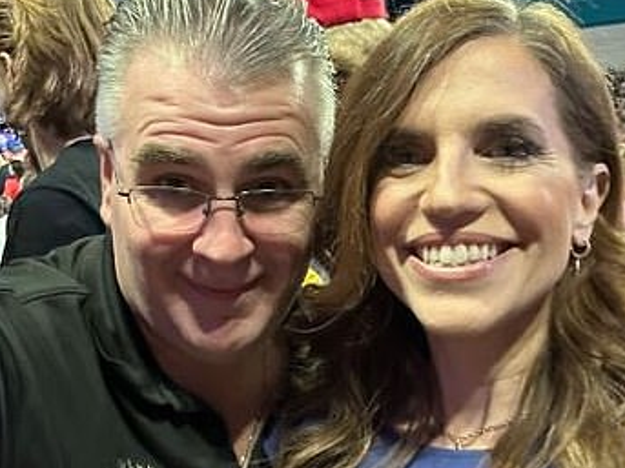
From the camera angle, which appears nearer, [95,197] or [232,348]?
[232,348]

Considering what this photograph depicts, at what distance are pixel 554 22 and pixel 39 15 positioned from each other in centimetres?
126

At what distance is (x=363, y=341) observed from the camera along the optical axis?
135 centimetres

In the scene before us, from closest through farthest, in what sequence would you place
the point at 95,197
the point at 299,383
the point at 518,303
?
the point at 518,303 < the point at 299,383 < the point at 95,197

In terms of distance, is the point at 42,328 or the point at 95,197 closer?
the point at 42,328

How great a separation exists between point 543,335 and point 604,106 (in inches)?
11.0

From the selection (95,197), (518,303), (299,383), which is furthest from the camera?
(95,197)

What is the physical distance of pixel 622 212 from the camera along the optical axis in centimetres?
128

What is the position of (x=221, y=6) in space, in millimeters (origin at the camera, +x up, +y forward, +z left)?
(260, 1238, 104)

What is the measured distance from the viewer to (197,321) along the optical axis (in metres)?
1.21

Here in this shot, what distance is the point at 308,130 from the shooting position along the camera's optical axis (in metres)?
1.25

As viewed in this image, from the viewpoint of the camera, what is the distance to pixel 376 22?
2.06 meters

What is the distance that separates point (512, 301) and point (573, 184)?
15cm

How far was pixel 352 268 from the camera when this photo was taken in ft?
4.24

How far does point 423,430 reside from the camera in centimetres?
123

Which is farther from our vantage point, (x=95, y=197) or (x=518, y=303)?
(x=95, y=197)

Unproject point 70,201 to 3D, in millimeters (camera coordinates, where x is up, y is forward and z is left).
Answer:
(59, 1969, 444)

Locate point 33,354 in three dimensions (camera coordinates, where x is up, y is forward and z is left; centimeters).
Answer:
(-13, 115, 30)

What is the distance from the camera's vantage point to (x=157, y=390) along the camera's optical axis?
1.20 metres

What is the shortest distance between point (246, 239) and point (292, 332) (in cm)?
21

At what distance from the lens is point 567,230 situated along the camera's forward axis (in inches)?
46.2

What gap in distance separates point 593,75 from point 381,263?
1.08 ft

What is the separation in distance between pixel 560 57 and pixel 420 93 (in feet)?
0.55
